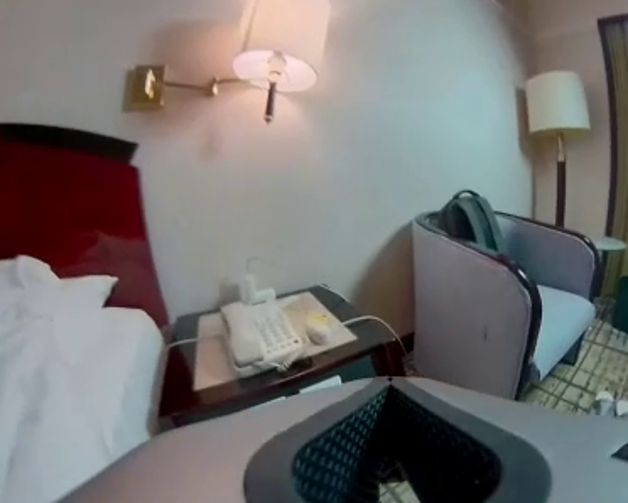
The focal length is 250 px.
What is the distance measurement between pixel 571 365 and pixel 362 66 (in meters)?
1.68

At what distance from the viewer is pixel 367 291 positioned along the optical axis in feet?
3.52

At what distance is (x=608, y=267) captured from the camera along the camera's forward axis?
1115 millimetres

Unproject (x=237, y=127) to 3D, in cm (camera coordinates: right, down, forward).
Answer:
(-25.5, -38.4, 78.2)

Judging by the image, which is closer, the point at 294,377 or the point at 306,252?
the point at 294,377

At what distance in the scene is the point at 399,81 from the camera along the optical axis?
940mm

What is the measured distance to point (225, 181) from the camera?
0.80 metres

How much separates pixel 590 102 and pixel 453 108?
1332 millimetres

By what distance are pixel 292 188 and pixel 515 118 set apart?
5.423ft

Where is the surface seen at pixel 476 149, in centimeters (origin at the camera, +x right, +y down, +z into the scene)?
(88.7, -59.3, 118.2)

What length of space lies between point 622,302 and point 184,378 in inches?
82.44

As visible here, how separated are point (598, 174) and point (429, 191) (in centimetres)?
149.5

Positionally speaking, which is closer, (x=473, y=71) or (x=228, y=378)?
(x=228, y=378)

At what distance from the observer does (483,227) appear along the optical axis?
86.9cm

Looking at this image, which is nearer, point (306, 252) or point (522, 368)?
point (522, 368)

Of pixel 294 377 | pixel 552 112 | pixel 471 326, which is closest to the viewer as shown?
pixel 294 377

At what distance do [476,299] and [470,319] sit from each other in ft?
0.27

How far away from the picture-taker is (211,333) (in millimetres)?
689

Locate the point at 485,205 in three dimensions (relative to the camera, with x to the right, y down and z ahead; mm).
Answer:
(725, -206, 925)

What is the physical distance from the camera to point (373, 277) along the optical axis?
1.07 meters

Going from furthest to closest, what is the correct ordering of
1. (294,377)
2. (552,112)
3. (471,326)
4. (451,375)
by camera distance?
(552,112)
(451,375)
(471,326)
(294,377)

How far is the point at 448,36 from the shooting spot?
0.98 meters

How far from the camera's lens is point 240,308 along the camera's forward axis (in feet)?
2.15
